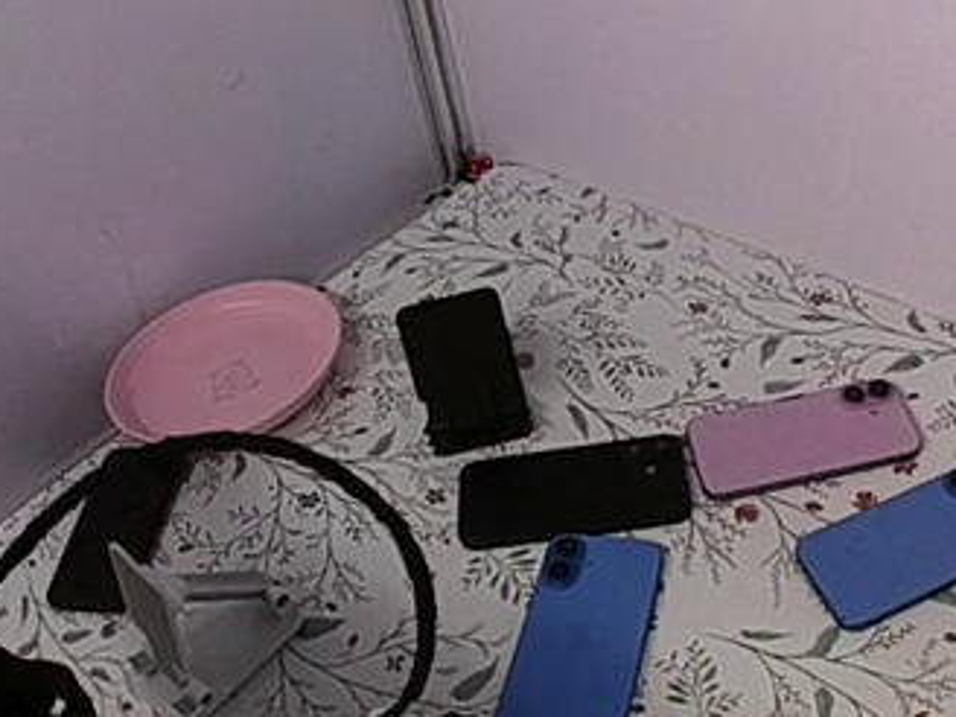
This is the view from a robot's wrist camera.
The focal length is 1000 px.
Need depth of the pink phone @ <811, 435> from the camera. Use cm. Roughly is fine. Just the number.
63
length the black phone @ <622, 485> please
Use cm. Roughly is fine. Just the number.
14
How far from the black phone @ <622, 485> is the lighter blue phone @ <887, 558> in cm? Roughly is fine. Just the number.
17
